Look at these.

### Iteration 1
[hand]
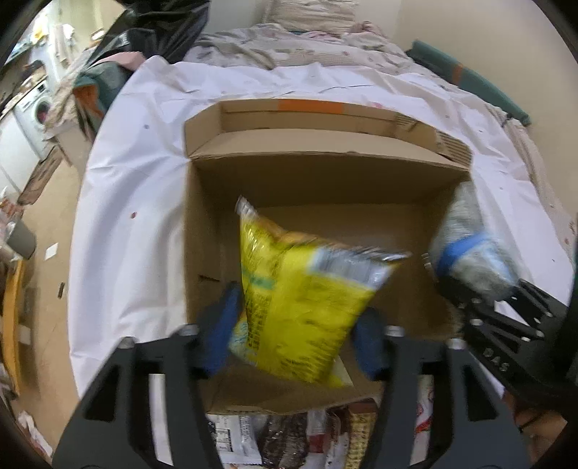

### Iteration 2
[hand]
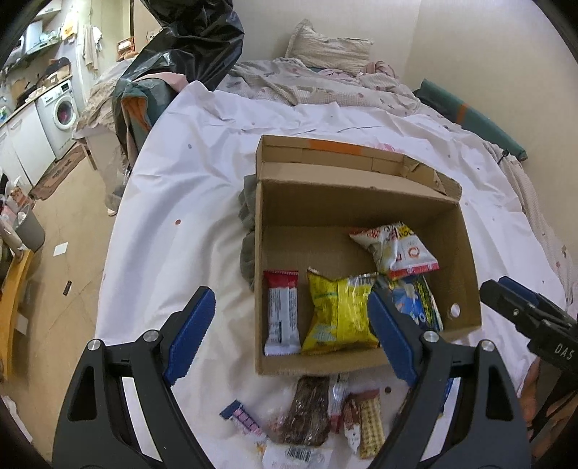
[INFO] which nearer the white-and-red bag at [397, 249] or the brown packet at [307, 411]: the brown packet
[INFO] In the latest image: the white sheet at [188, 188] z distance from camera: 0.369 metres
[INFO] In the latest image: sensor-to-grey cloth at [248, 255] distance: 0.307 metres
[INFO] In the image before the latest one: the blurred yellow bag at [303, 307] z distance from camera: 0.092 metres
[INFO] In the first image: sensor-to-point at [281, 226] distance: 0.243 metres
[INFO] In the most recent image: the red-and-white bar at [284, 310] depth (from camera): 0.253 metres
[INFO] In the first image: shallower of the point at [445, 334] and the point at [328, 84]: the point at [445, 334]
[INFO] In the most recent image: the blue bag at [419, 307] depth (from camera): 0.239 metres
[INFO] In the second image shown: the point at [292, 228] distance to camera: 0.312 metres
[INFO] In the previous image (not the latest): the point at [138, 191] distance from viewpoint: 0.278 metres
